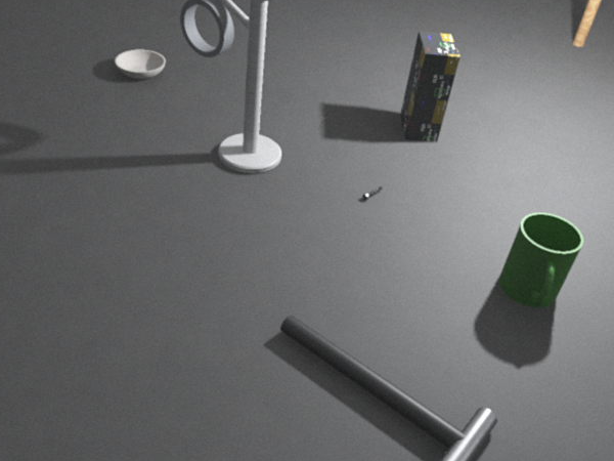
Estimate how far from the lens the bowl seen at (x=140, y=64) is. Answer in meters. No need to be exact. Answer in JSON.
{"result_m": 1.40}
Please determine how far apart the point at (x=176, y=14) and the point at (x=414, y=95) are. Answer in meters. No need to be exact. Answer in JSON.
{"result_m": 0.70}
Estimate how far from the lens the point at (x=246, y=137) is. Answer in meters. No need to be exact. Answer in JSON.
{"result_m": 1.16}
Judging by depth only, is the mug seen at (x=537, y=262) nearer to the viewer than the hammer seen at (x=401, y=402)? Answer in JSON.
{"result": false}
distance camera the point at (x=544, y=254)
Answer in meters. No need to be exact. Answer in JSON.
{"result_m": 0.92}
